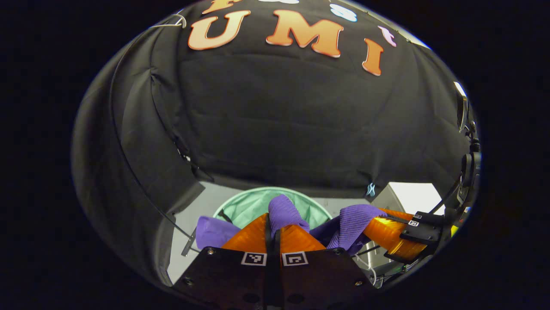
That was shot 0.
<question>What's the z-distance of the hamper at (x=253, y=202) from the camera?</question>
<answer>43.5cm</answer>
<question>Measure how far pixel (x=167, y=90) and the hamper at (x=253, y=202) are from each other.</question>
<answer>76.3cm</answer>
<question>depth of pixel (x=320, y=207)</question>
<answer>40.7cm</answer>
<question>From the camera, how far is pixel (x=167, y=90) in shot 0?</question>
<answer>48.3cm</answer>
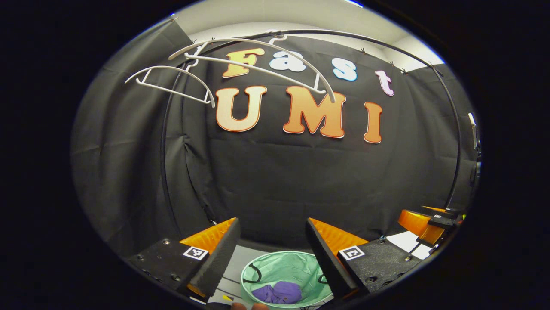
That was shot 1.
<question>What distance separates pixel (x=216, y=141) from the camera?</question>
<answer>78.5cm</answer>
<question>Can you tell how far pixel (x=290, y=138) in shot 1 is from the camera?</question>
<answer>72.1cm</answer>
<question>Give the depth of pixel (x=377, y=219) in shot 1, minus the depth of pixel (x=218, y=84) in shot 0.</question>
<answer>15.0cm</answer>
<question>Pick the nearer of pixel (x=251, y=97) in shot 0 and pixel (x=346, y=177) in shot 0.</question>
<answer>pixel (x=251, y=97) in shot 0</answer>
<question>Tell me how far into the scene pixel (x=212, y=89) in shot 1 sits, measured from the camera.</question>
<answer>71.6cm</answer>
